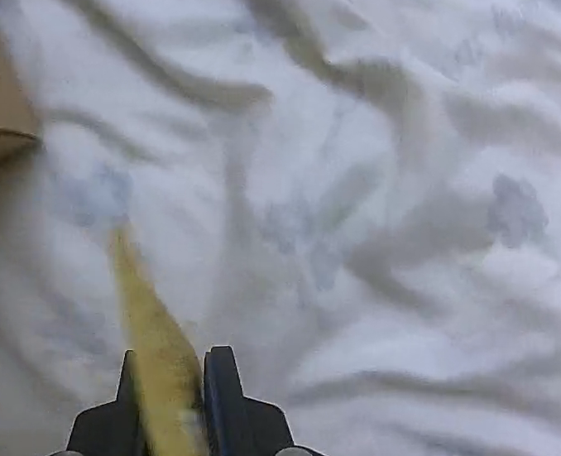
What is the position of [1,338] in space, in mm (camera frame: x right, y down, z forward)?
(-91, 37, 148)

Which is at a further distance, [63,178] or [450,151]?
[63,178]

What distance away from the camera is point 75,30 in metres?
0.169

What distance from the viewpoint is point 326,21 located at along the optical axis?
15.4cm

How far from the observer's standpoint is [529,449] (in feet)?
0.458

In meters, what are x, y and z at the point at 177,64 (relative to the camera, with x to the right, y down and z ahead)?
(-0.033, -0.054, 0.160)

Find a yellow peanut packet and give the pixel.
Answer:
(166, 391)

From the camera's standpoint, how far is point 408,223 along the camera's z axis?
14.5 centimetres

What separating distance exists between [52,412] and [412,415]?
114 mm

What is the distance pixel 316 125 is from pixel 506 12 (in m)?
0.086

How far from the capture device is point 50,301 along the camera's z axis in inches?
5.97

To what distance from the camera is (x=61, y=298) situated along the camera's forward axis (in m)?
0.152

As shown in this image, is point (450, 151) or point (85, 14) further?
point (85, 14)

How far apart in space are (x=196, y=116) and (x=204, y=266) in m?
0.049

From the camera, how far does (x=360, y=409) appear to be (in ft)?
0.479

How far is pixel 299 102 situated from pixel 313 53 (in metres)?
0.018

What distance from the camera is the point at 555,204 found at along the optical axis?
0.147 meters
